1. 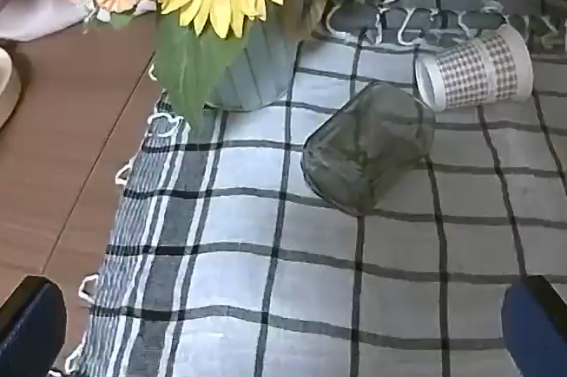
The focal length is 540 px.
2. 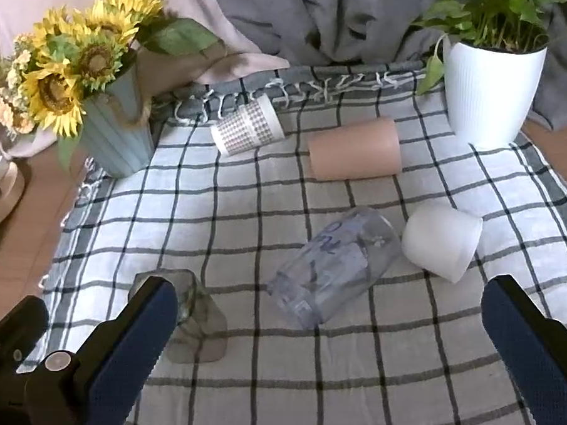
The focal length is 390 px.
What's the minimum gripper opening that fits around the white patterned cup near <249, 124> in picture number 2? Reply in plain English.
The real-world width of the white patterned cup near <249, 124> in picture number 2 is close to 60 mm.
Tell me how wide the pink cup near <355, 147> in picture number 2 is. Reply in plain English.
To fit around the pink cup near <355, 147> in picture number 2, the fingers should spread 66 mm.
